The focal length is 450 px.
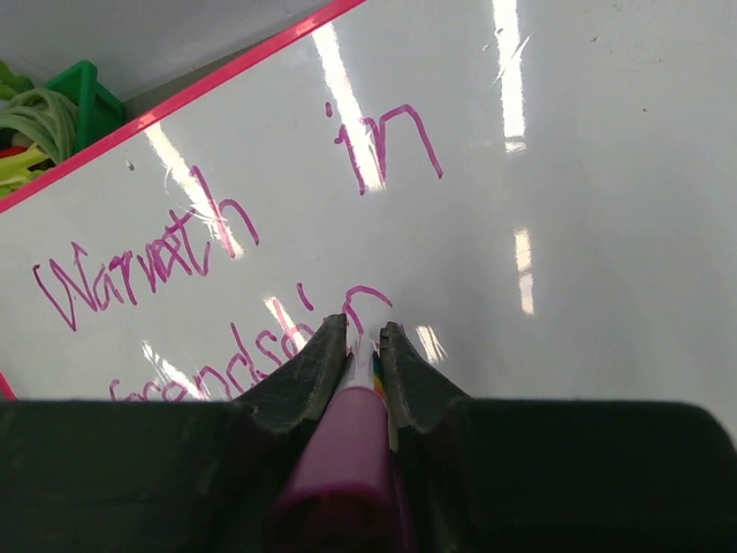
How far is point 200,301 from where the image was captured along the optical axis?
222 millimetres

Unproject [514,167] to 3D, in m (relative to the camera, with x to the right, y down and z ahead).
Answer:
(0.058, -0.043, 0.180)

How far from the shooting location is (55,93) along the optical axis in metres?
0.483

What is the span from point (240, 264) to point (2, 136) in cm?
45.7

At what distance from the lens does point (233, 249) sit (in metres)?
0.212

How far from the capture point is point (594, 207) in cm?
17.7

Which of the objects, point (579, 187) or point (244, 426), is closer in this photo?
point (244, 426)

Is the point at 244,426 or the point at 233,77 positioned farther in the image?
the point at 233,77

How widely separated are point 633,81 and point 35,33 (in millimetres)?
638

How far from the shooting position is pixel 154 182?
21.2cm

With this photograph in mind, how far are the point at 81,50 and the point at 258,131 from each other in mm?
508

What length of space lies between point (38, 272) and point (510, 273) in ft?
0.785

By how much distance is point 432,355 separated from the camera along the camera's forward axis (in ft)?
0.668

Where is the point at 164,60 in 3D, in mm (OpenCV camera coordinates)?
(-261, -273, 566)

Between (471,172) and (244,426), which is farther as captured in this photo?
(471,172)

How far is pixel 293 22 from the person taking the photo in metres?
0.508

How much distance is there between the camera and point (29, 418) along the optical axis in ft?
0.109
